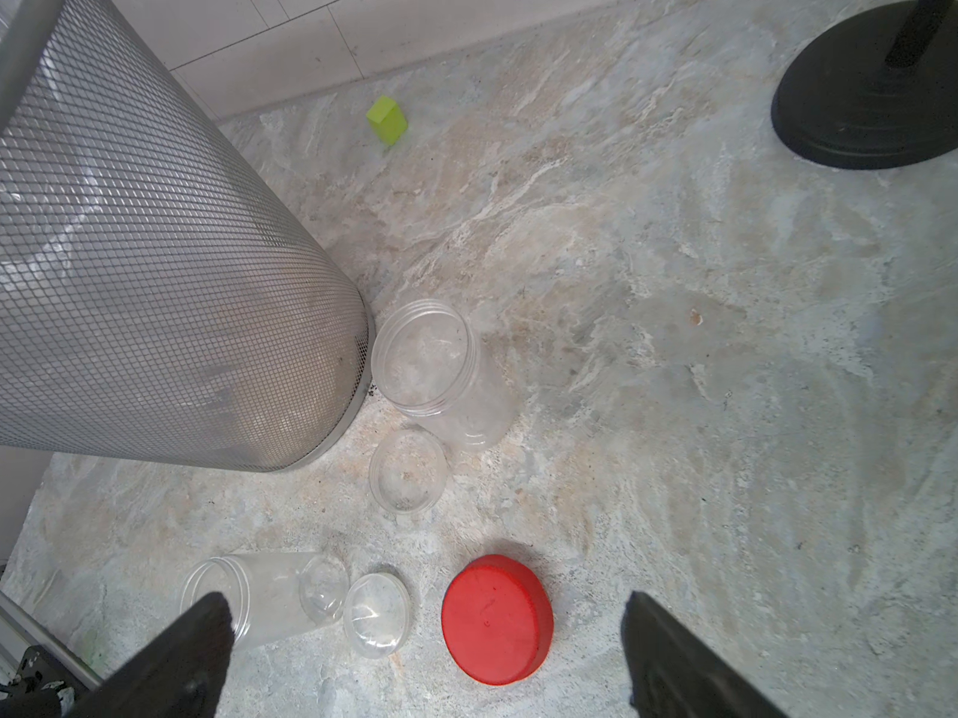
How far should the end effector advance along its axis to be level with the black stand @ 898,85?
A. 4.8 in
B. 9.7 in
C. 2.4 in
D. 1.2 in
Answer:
B.
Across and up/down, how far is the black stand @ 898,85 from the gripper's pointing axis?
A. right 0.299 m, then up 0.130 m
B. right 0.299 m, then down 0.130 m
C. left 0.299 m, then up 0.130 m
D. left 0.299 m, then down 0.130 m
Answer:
A.
